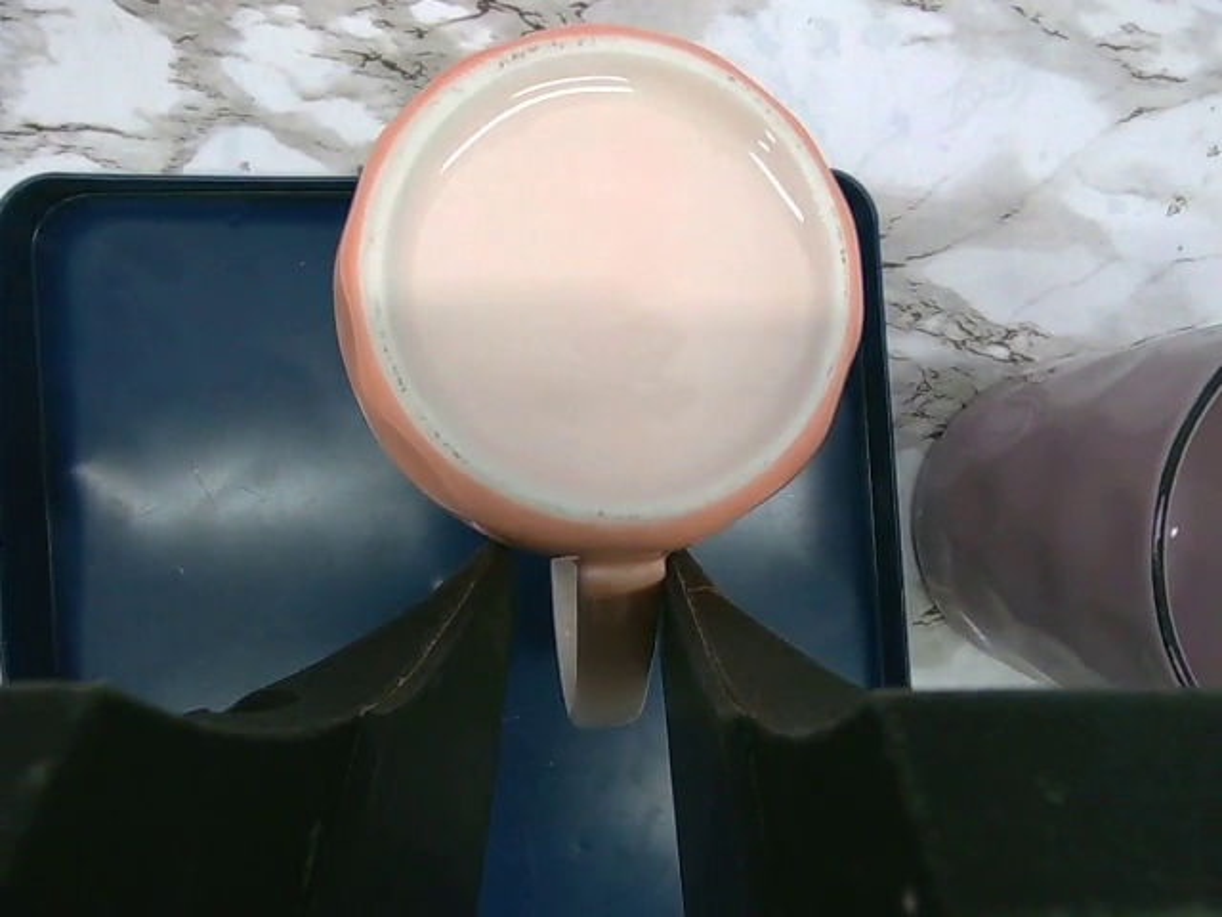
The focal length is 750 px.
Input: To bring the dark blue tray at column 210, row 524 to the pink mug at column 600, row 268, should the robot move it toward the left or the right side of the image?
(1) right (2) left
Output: (1) right
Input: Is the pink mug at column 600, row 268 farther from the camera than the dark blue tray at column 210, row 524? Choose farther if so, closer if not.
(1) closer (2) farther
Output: (1) closer
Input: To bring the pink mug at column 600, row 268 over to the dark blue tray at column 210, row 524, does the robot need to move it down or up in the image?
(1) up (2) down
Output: (2) down
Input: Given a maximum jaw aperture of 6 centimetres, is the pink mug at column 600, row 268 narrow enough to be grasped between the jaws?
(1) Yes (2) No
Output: (2) No
